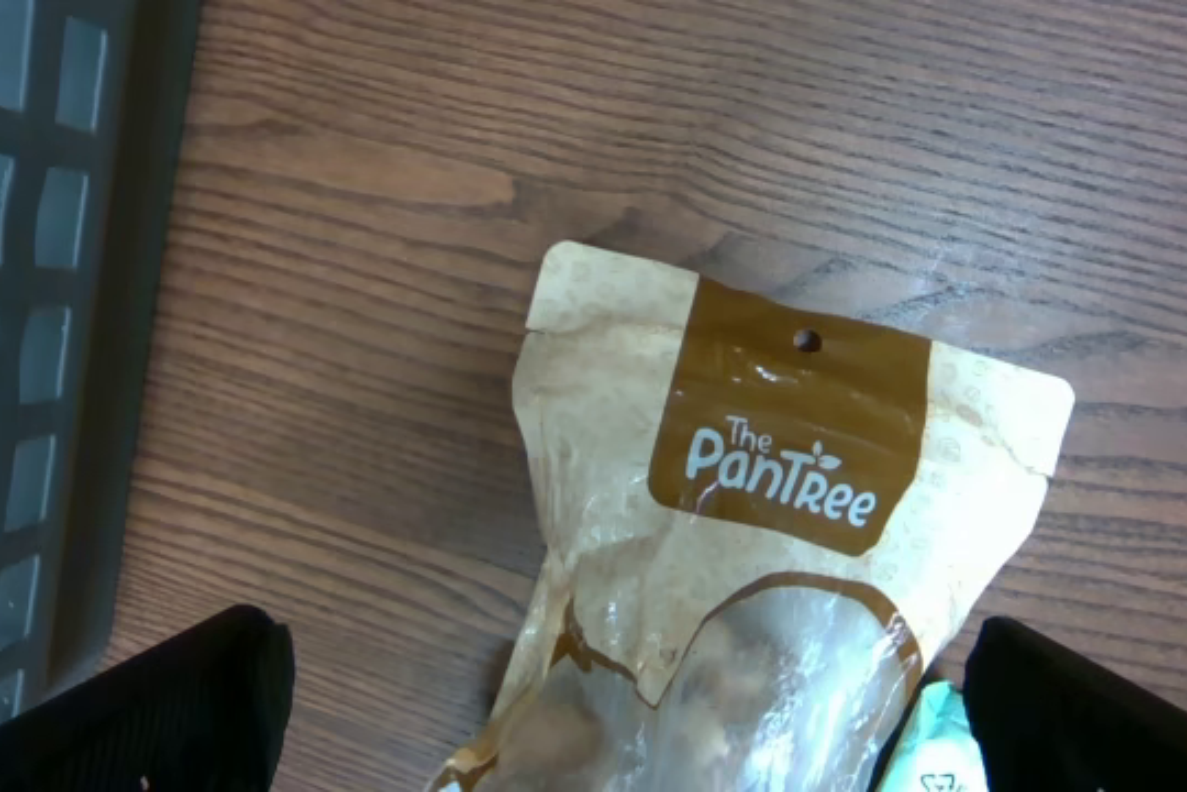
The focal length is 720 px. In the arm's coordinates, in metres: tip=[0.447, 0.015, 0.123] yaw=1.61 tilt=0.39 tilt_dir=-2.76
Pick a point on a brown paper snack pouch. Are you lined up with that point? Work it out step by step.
Brown paper snack pouch: at (796, 458)
Spot straight below the gripper: (663, 499)
Gap right in the image ~ 0.033 m
Gap up in the image ~ 0.011 m
Image right, in the arm's axes = (cos(yaw), sin(yaw)) = (cos(1.61), sin(1.61)) = (-0.039, 0.999)
Image up, in the arm's axes = (-sin(yaw), cos(yaw)) = (-0.999, -0.039)
Move = gap right * image right + gap up * image up = 0.033 * (-0.039, 0.999) + 0.011 * (-0.999, -0.039) = (-0.012, 0.033) m
Goal = tip + move = (0.447, 0.015) + (-0.012, 0.033) = (0.435, 0.048) m
Distance to move = sqrt((-0.012)**2 + 0.033**2) = 0.035 m
Lined up (within 0.02 m)? 0.035 >= 0.02, so no
